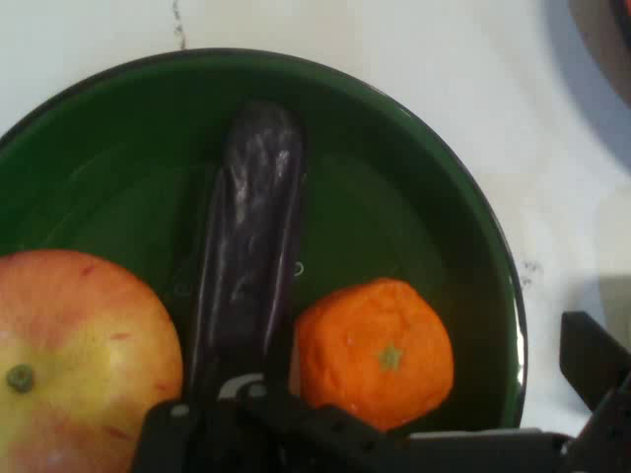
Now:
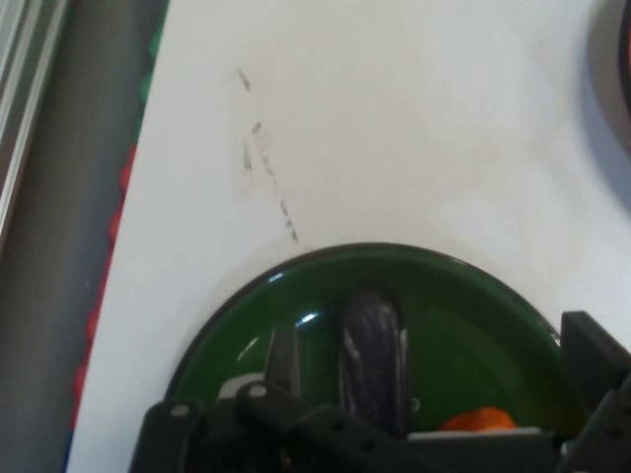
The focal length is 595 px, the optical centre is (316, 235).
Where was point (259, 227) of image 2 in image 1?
[138, 24]
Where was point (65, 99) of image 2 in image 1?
out of view
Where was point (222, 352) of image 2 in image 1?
[54, 155]
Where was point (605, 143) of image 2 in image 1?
[562, 22]
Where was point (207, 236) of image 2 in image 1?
[64, 20]
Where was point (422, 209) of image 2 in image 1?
[349, 48]
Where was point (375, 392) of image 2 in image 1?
[257, 227]
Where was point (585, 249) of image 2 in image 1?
[523, 130]
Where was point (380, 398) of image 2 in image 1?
[262, 235]
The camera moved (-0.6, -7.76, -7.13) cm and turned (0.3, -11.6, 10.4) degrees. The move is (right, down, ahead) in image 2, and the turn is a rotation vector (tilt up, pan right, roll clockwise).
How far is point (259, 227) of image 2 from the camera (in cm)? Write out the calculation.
In image 1: (138, 24)
Lens distortion: small
With the camera's turn undone = (138, 24) rotated by (-0.3, 11.6, -10.4) degrees = (230, 60)
Parallax in y = 60 − 227 = -167 px
Pixels from centre = 60 − 235 = -175 px
Depth = (focal length × move down − pixels from centre × move ahead) / parallax = (595 × (-7.76) − (-175) × (-7.13)) / (-167) = (-4617.2 − 1247.75) / (-167) = -5864.95 / (-167) = 35.1 cm
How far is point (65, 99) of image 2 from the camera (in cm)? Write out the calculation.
In image 1: out of view, so can't triangulate
Estimated depth ≈ 53.7 cm
